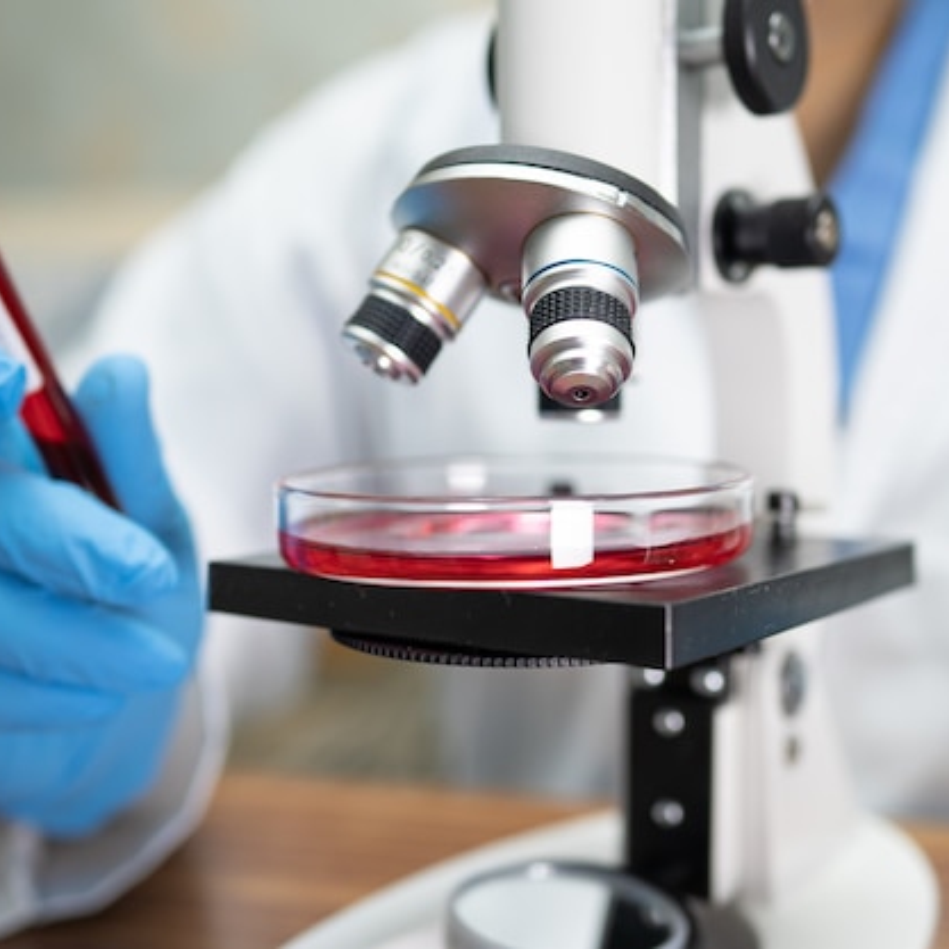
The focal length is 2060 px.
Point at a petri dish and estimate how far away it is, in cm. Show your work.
Location: (515, 520)
Endpoints: (278, 524), (752, 510)
Size in pixels = √((752 − 278)² + (524 − 510)²) = 474 px
Actual size ≈ 8.3 cm
Distance = focal length × actual size / size in pixels = 2060 × 8.3 / 474 = 36.1 cm
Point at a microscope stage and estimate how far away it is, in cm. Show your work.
Location: (586, 613)
Endpoints: (210, 606), (906, 586)
Size in pixels = √((906 − 210)² + (606 − 586)²) = 696 px
Actual size ≈ 11.9 cm
Distance = focal length × actual size / size in pixels = 2060 × 11.9 / 696 = 35.2 cm
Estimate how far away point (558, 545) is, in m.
0.35
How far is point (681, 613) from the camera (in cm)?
33.6
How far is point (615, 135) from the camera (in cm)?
36.1
